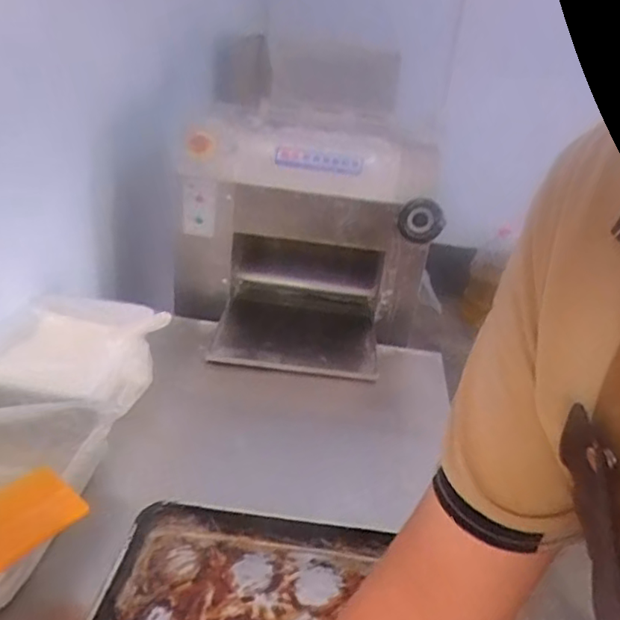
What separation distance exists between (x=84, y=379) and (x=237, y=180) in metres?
0.600

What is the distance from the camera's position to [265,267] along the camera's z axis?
4.963ft

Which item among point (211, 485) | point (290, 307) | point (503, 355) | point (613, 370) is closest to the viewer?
point (613, 370)

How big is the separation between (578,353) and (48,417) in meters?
0.757

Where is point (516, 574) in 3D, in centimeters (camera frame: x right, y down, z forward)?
(11.9, 15.2, 34.4)

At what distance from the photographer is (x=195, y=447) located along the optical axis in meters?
1.126

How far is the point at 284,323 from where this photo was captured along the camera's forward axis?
140.3 centimetres

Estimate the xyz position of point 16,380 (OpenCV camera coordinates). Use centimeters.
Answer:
(-46.1, 11.1, 93.9)

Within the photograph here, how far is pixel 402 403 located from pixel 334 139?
60.7 cm

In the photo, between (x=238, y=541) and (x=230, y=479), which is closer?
(x=238, y=541)

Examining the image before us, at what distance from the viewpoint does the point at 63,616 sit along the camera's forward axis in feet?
2.508

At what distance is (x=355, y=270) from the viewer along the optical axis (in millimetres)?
1579

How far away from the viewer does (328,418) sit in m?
1.223

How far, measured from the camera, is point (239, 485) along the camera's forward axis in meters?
1.147

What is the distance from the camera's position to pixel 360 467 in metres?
1.217

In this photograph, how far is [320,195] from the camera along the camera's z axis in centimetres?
132.8

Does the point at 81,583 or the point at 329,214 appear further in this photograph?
the point at 329,214

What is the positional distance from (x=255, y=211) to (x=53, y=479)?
30.16 inches

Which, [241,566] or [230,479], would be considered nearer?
[241,566]

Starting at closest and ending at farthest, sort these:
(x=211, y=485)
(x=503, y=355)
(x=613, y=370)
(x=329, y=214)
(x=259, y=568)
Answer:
1. (x=613, y=370)
2. (x=503, y=355)
3. (x=259, y=568)
4. (x=211, y=485)
5. (x=329, y=214)

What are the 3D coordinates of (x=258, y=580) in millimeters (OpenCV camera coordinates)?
(-65, 342, 755)

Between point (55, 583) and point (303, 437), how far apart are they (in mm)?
545

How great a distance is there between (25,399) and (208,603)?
0.407 m
